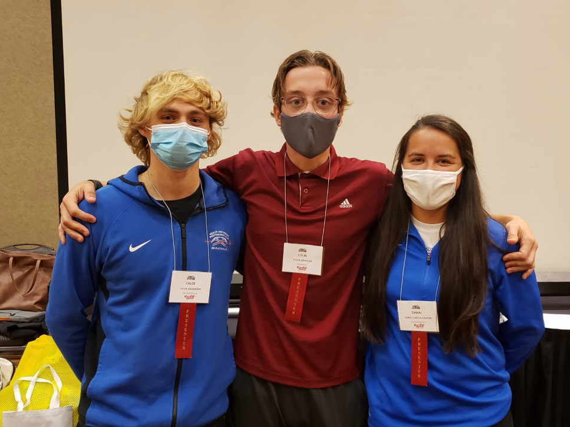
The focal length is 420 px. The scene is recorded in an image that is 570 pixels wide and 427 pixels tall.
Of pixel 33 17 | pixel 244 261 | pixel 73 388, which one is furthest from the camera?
pixel 33 17

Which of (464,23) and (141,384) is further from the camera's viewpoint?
(464,23)

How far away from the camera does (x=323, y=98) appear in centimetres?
136

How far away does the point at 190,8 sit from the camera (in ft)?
7.43

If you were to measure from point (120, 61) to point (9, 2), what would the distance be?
2667 mm

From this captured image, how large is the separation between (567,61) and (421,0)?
0.90m

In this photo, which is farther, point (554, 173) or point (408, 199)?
point (554, 173)

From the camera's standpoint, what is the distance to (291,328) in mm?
1290

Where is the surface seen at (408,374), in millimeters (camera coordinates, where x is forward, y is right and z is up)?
(1209, 365, -477)

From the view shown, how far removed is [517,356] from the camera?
1355 millimetres

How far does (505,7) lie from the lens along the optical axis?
2226 millimetres

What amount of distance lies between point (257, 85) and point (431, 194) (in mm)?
1379

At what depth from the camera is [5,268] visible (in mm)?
3465

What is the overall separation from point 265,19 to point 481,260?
1747 mm

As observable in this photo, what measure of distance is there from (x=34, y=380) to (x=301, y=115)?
1.63 m

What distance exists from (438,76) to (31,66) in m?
3.77

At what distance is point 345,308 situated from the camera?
1333 millimetres

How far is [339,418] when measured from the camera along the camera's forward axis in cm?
129

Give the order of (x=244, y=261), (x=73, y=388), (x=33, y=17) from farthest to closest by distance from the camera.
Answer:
(x=33, y=17) > (x=73, y=388) > (x=244, y=261)

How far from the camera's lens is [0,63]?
4.13 meters

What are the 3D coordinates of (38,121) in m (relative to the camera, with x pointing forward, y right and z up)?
(4.19, -2.33, 0.87)

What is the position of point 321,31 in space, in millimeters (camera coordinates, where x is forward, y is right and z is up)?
(2290, 204, 1001)

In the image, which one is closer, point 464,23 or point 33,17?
point 464,23
